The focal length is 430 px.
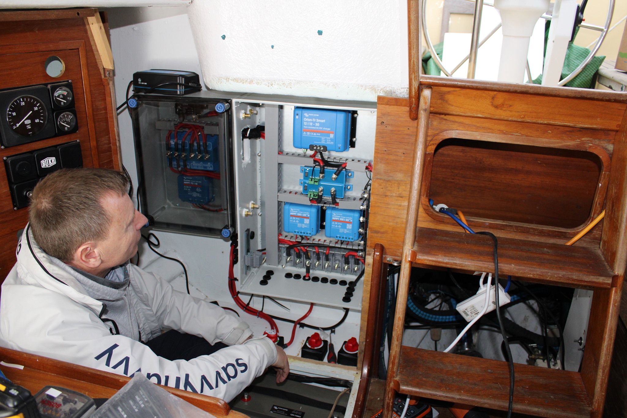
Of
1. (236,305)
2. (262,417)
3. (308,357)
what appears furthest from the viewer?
(236,305)

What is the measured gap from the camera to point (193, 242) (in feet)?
8.16

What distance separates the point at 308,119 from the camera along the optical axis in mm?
2004

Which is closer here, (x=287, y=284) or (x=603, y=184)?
(x=603, y=184)

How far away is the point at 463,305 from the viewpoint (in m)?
1.32

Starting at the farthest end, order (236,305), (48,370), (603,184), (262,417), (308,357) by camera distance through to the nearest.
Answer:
(236,305) > (308,357) > (262,417) > (603,184) > (48,370)

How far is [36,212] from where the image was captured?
1.29 meters

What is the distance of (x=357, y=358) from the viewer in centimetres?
195

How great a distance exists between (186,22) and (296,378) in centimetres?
175

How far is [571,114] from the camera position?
1198 mm

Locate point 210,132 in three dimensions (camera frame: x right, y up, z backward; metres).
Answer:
(-0.51, 0.38, -2.12)

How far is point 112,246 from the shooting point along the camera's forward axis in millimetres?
1351

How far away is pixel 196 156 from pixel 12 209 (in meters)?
0.83

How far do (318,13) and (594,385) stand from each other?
4.15 feet

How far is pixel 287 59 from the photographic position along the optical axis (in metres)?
1.40

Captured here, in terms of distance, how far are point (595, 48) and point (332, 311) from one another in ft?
5.72

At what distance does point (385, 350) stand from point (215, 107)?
54.1 inches

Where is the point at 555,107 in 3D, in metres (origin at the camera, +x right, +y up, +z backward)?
(0.67, 0.28, -1.20)

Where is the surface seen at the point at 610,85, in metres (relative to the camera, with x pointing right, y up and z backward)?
(1.70, 0.71, -2.45)

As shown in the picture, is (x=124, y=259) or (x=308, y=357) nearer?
(x=124, y=259)

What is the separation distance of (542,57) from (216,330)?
280 cm

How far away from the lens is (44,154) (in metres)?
1.66

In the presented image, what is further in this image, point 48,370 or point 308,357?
point 308,357
